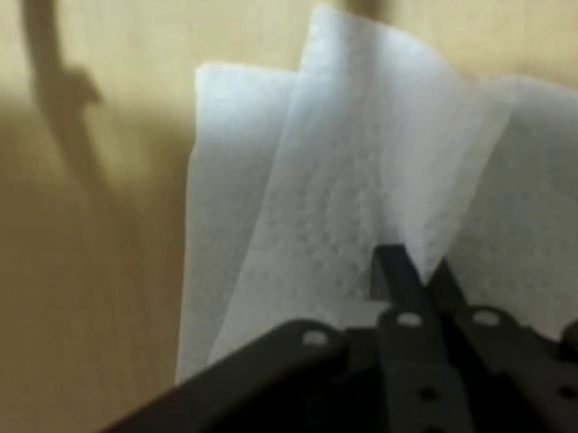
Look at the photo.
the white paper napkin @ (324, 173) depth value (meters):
0.174
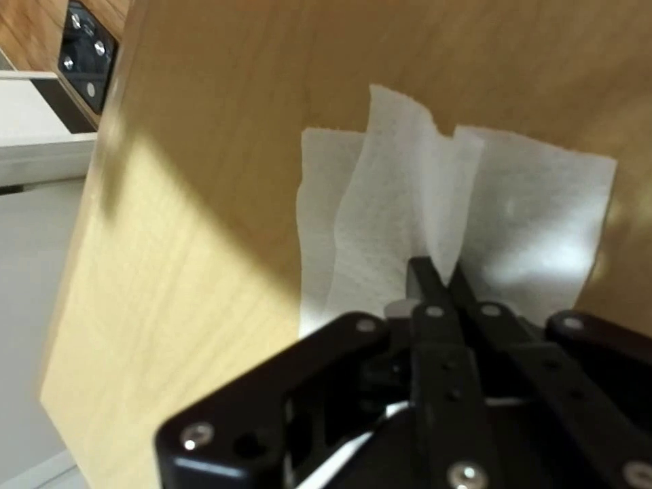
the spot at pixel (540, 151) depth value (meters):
0.146
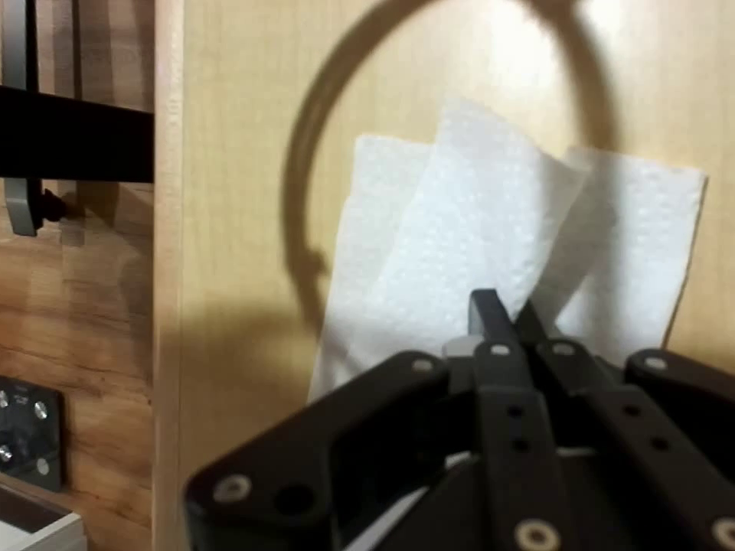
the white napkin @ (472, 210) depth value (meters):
0.167
